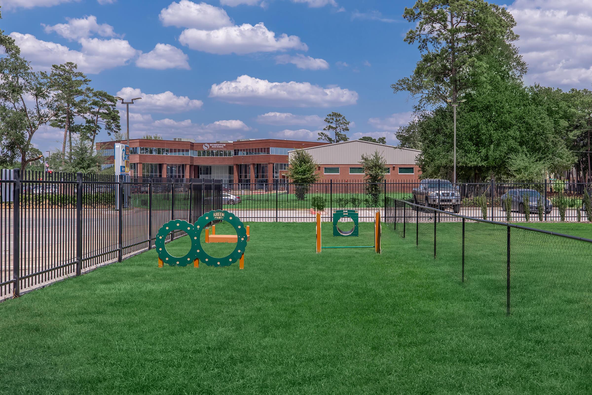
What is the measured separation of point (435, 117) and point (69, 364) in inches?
1740

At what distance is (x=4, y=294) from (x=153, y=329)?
3706 mm

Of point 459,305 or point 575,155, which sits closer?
point 459,305

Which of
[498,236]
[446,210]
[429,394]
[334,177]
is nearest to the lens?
[429,394]

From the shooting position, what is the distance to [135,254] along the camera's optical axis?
43.0 ft

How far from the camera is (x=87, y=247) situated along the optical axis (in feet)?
34.3

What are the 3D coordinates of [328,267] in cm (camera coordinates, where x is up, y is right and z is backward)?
(-159, 73, -1080)

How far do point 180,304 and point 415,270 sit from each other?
5.26 m

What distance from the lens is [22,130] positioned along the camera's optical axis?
1948 inches

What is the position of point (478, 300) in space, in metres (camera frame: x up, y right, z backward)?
(-1.70, 3.00, -7.79)

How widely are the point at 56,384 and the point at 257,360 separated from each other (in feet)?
6.60

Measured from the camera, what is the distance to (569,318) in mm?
6758

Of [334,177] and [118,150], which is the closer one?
[118,150]

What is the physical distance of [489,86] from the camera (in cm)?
4184

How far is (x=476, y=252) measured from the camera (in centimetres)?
986

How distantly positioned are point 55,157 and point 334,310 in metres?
48.0

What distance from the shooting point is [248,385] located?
4.62 meters

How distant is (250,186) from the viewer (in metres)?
31.1

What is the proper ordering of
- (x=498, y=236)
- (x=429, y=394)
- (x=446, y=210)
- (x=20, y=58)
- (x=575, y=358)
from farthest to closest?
(x=20, y=58) > (x=446, y=210) > (x=498, y=236) > (x=575, y=358) > (x=429, y=394)

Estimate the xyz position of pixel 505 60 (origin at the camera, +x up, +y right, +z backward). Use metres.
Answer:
(13.89, 21.21, -47.97)

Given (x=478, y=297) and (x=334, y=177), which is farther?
(x=334, y=177)

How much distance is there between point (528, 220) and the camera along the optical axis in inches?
957

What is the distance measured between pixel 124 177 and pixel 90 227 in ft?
8.20
